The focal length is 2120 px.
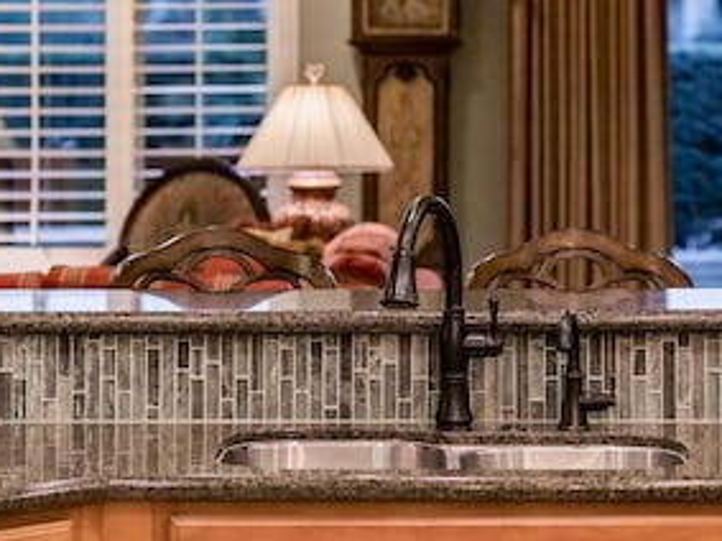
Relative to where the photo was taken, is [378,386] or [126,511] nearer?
[126,511]

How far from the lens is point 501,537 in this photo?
2751mm

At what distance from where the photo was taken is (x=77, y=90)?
27.1 ft

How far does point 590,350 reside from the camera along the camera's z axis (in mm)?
3248

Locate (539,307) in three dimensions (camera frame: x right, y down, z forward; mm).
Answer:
(282, 59, 3339)

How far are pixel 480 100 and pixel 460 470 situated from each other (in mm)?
5230

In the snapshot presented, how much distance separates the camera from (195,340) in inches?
129

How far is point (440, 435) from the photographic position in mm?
3130

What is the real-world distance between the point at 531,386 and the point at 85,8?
5.27 meters

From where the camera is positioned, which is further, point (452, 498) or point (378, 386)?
point (378, 386)

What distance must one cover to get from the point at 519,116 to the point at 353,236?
243cm

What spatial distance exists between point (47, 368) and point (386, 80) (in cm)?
495

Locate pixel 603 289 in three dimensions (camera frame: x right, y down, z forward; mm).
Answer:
(448, 36, 3896)

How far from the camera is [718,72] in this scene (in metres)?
9.65

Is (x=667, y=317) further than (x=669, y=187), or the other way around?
(x=669, y=187)

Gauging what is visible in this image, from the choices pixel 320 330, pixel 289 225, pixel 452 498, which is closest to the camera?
pixel 452 498

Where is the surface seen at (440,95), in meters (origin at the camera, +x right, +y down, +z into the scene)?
(0.30, -0.67, 8.10)

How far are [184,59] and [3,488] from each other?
565 cm

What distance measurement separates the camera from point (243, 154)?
7.56 metres

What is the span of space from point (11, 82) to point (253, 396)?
5.22 meters

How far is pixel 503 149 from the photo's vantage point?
8278 mm

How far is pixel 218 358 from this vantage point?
3282mm

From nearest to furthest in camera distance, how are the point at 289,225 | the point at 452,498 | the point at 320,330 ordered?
1. the point at 452,498
2. the point at 320,330
3. the point at 289,225
